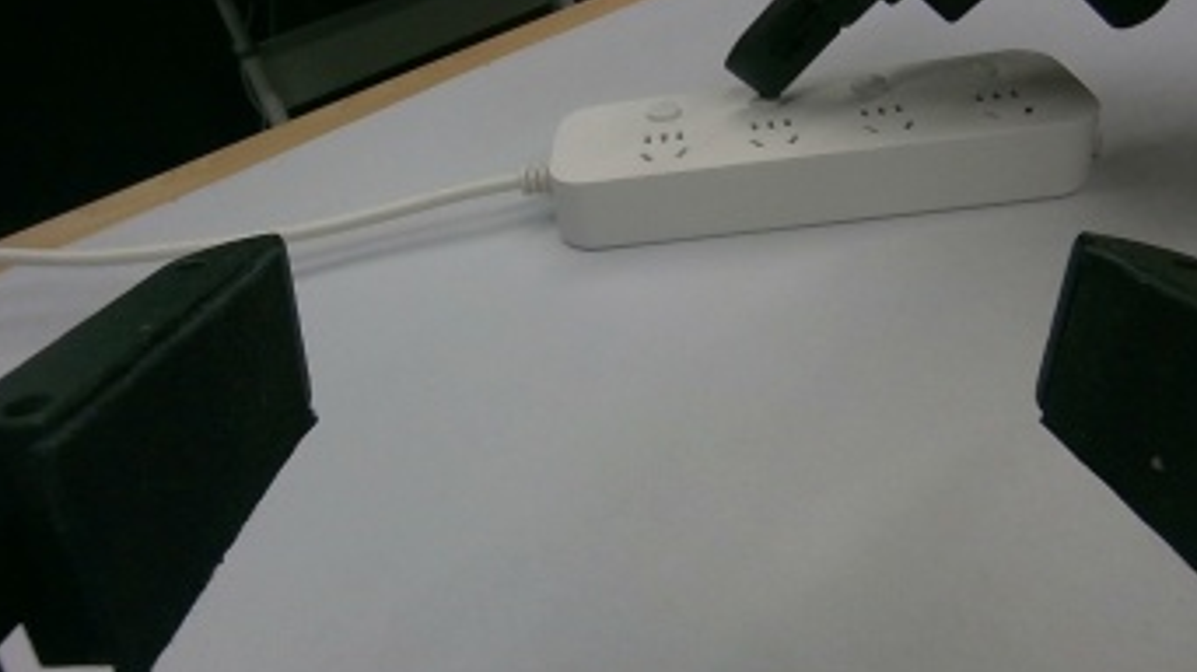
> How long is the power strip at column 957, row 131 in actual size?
197 millimetres.
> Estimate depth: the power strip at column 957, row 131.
273 millimetres.
